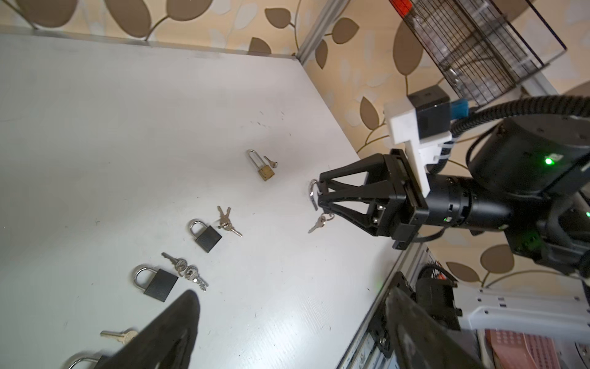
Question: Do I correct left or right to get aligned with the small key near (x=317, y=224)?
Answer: Right, as far as I can tell.

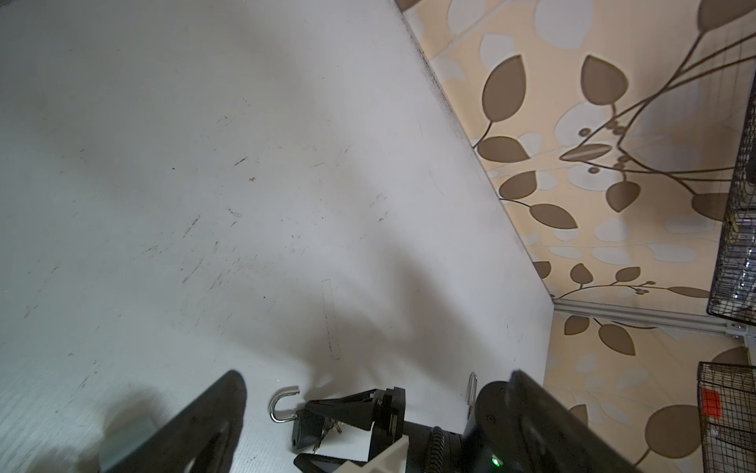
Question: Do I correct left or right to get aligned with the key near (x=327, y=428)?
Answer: Left, as far as I can tell.

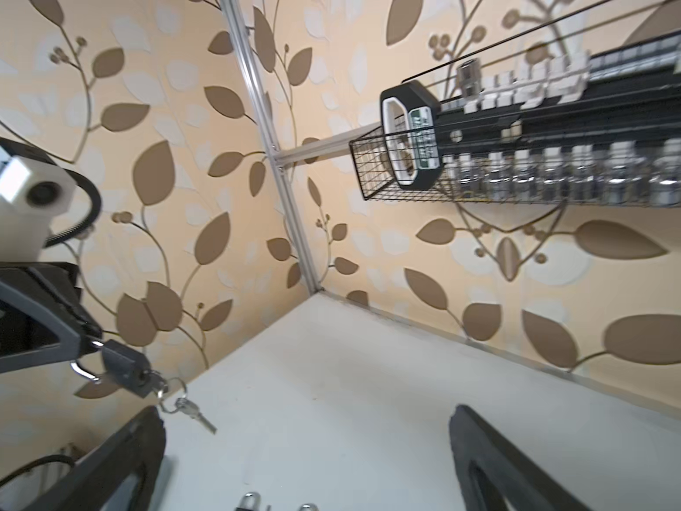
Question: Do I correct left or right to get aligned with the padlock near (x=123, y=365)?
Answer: Left, as far as I can tell.

